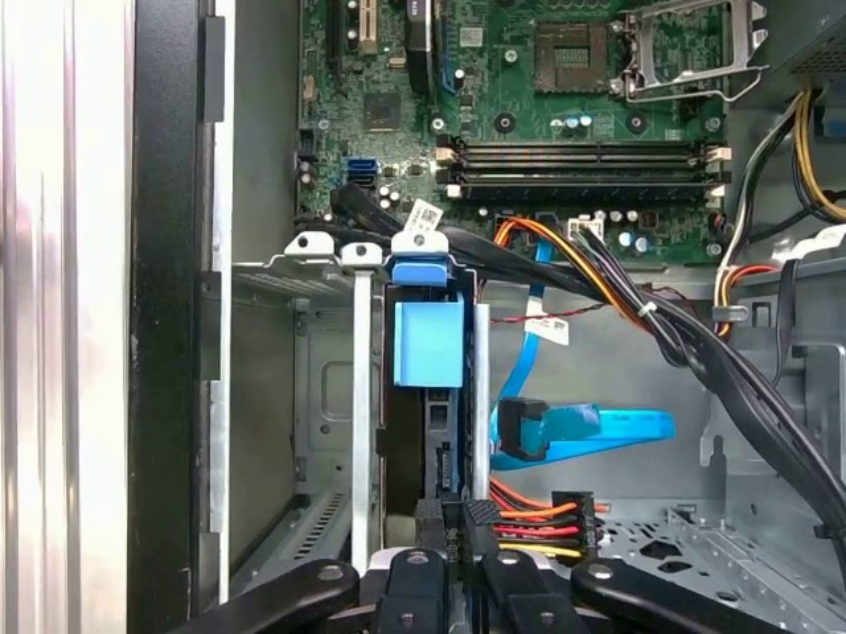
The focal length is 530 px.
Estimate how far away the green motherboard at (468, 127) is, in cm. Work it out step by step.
Physical span ≈ 24.5 cm
Edges: (300, 123), (724, 135)
Apparent span = √((724 - 300)² + (135 - 123)²) = 424 px
Depth = focal length × physical span / apparent span = 530 × 24.5 / 424 = 30.6 cm
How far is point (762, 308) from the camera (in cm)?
25.5
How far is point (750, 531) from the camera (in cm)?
27.7
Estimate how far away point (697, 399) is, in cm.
31.4
